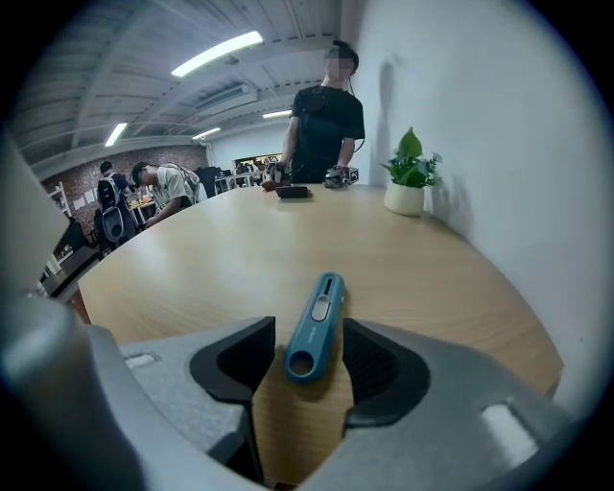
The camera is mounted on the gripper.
At which pixel can you see a utility knife, and how far away, in meters? -> (316, 327), 0.102 m
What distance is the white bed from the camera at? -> No white bed in view, so I can't say.
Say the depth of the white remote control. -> This image doesn't seem to have a white remote control in it.
